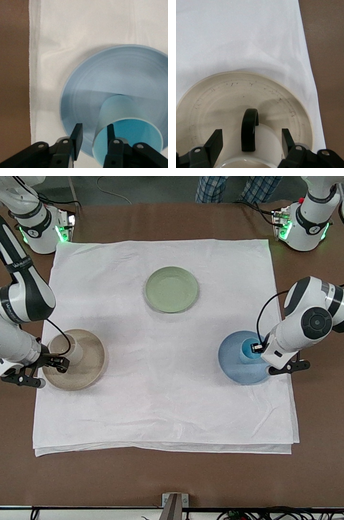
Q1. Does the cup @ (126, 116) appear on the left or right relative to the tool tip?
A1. right

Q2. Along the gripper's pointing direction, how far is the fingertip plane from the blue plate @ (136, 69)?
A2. roughly 47 millimeters

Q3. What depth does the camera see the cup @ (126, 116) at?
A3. roughly 137 millimeters

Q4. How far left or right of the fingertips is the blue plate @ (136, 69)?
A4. 61 millimeters to the right

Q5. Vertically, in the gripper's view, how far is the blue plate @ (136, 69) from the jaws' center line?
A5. 82 millimeters up

